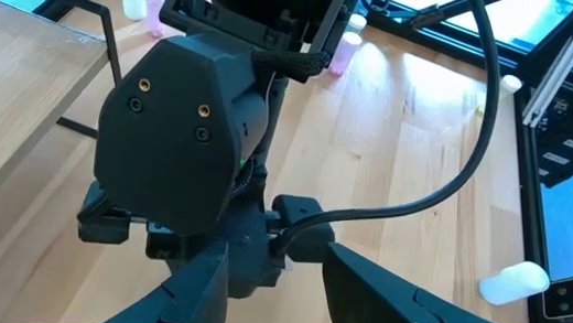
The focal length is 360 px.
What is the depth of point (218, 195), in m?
0.139
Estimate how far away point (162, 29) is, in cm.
53.4
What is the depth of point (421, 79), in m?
0.596
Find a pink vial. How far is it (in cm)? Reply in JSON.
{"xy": [352, 39], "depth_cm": 52.0}
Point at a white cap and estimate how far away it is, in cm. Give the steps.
Pixel: (520, 281)
Opposite edges: (508, 267), (519, 299)
Size in pixels = √((519 - 508)² + (299 - 267)²) = 34 px
Physical size ≈ 3.6 cm
Distance from the camera = focal length × physical size / size in pixels = 360 × 3.6 / 34 = 38.1 cm
